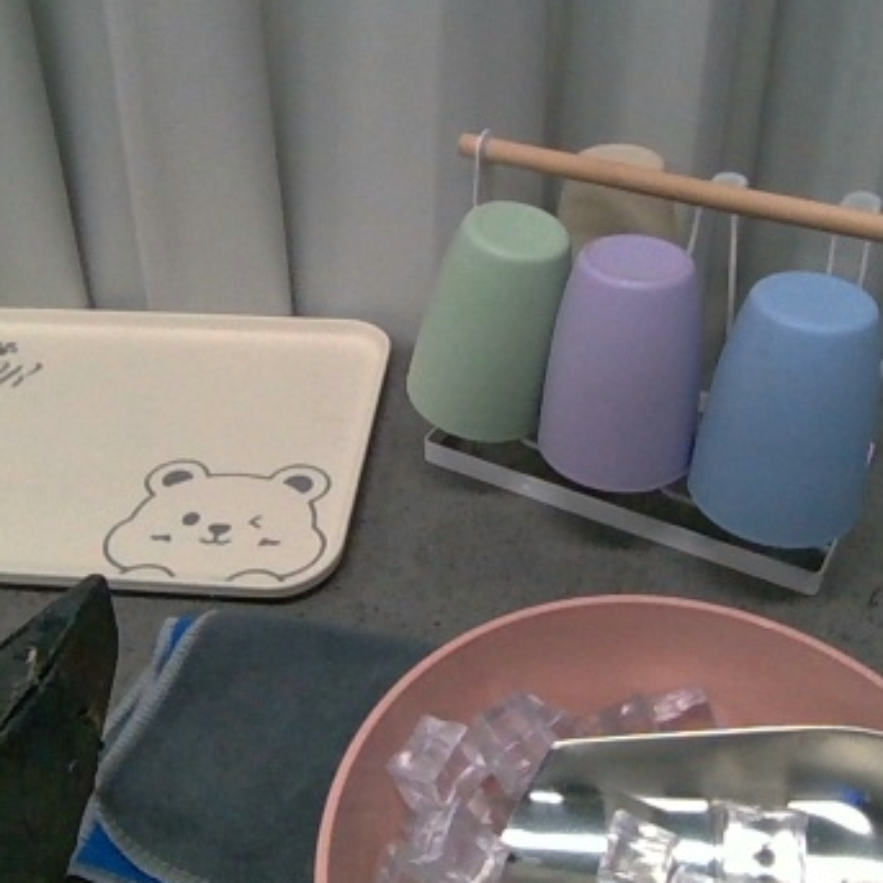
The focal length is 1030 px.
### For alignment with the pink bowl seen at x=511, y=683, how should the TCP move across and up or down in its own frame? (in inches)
right by 0.8 in / down by 8.0 in

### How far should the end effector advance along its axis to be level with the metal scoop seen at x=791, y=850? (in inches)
4.1 in

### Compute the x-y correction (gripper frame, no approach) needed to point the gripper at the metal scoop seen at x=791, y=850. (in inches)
right by 3.7 in / down by 7.4 in

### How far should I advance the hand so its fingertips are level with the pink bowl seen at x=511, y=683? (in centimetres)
18.0 cm

